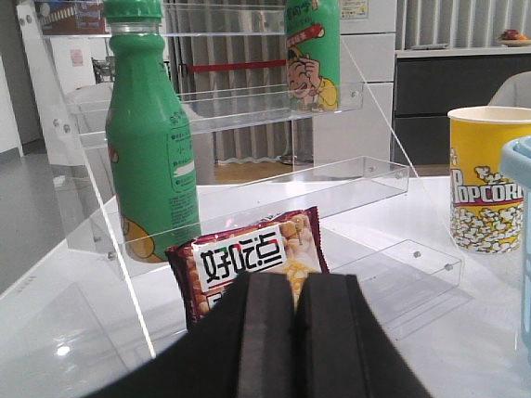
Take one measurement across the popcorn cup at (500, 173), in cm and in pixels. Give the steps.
Real size ≈ 19.5 cm
Edge pixels: (500, 107), (500, 252)
Size in the image = 252 - 107 = 145 px
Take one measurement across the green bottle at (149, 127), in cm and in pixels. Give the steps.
Real size ≈ 6.4 cm
Edge pixels: (106, 134), (188, 121)
Size in the image = √((188 - 106)² + (134 - 121)²) = 83 px
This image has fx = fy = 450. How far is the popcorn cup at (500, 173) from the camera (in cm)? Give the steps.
Depth = focal length · real size / size in the image = 450 · 19.5 / 145 = 60.5 cm
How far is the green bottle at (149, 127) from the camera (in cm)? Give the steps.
Depth = focal length · real size / size in the image = 450 · 6.4 / 83 = 34.7 cm
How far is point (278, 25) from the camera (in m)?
0.574
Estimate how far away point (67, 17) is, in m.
0.432
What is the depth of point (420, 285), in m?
0.531
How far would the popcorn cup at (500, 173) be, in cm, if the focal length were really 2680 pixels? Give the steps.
Depth = focal length · real size / size in the image = 2680 · 19.5 / 145 = 360.4 cm
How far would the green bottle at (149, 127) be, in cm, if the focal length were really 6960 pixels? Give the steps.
Depth = focal length · real size / size in the image = 6960 · 6.4 / 83 = 536.7 cm
